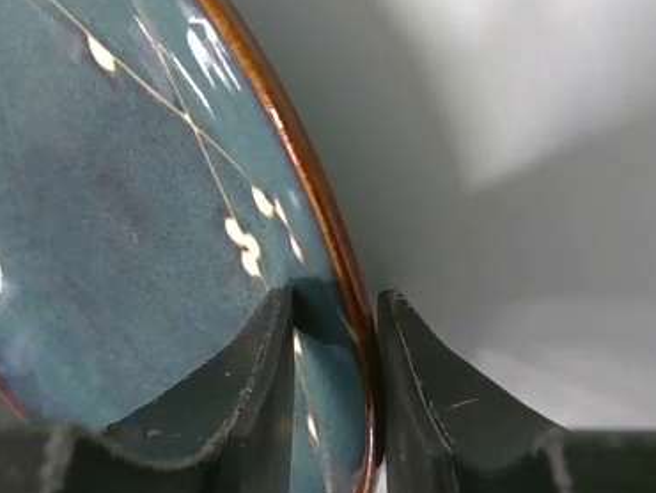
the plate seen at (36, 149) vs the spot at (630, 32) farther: plate seen at (36, 149)
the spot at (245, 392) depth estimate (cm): 9
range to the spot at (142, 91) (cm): 16
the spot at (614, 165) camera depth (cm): 11
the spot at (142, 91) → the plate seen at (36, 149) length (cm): 6
